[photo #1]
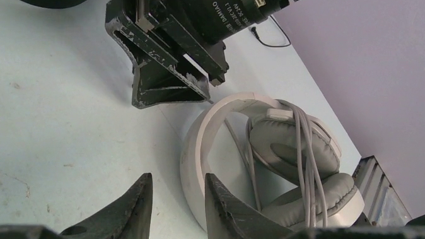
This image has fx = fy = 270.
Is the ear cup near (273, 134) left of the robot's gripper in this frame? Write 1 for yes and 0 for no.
0
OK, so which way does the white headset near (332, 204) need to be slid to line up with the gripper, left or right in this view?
left
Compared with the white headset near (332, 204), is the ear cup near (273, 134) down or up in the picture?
up
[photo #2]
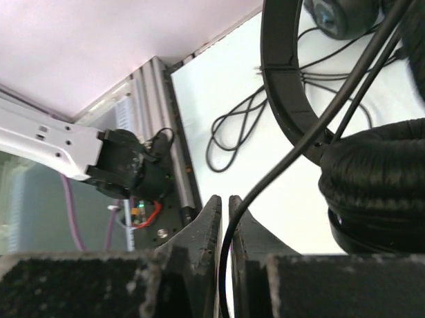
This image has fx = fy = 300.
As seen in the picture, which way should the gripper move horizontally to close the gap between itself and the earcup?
right
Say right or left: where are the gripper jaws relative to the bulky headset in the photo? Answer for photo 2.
left
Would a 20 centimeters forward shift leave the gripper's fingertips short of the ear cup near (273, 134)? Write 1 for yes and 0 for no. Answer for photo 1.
0
